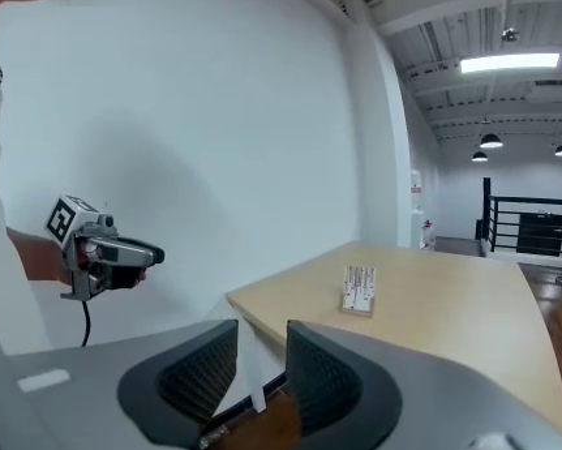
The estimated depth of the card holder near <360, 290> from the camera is 0.54 metres.
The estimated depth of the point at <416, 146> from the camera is 2.94 metres.
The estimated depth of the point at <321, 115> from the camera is 1.08 metres.
